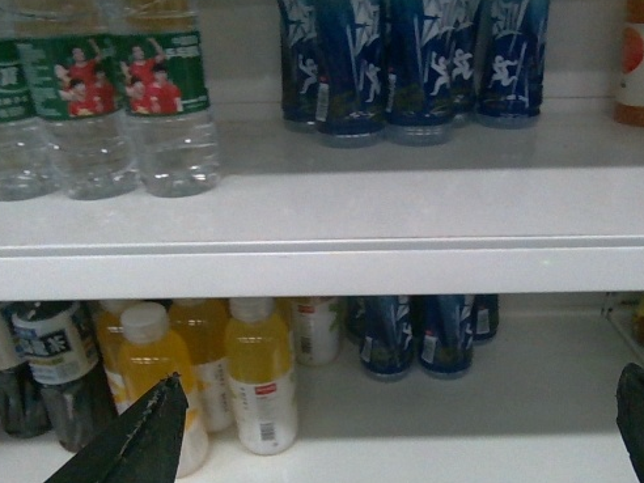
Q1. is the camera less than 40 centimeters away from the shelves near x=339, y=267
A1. yes

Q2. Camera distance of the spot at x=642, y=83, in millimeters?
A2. 537

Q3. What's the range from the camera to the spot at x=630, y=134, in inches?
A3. 21.1

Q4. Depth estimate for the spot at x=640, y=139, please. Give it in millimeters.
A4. 519

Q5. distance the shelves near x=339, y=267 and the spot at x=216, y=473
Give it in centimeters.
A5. 32.3

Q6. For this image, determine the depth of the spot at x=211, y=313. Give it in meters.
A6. 0.539

